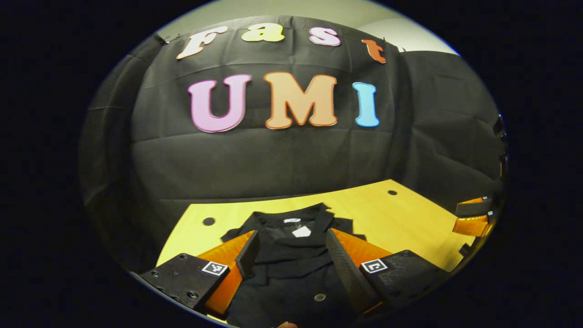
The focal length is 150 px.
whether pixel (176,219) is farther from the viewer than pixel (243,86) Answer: yes
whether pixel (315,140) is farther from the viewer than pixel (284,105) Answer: yes
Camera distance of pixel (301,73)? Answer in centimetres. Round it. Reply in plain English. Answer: The depth is 51cm.
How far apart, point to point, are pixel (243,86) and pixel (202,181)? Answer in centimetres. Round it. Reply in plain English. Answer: About 50cm.
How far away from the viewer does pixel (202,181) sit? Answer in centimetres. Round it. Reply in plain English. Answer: 56cm or so.
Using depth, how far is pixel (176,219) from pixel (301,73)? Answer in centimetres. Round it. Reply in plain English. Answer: That's roughly 107cm.
